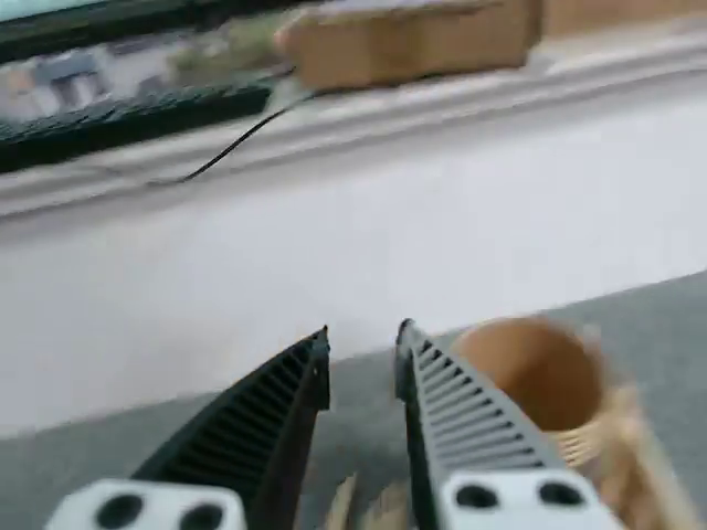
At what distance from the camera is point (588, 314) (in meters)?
0.516

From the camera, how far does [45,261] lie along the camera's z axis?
1.444 ft

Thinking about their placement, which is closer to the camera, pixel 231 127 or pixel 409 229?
pixel 231 127

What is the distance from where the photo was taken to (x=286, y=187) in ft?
1.438

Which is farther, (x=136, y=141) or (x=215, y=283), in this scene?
(x=215, y=283)

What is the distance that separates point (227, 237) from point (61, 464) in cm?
27.2

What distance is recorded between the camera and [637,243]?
51.6 centimetres

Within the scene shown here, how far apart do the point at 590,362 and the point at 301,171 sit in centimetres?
28.2

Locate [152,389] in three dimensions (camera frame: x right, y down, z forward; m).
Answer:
(-0.208, 0.128, 0.521)

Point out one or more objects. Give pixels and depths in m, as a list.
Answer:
- top paper cup (529, 374): 0.267 m

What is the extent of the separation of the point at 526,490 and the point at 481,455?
0.034ft

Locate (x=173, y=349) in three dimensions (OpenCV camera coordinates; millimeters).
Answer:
(-179, 84, 501)

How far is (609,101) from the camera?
0.442 metres

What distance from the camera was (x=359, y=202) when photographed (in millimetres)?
454

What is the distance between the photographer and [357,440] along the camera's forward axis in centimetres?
43.6

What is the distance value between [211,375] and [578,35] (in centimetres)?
47.6

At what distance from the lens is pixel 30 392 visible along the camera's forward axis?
502 millimetres

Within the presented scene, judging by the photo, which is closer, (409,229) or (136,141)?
(136,141)
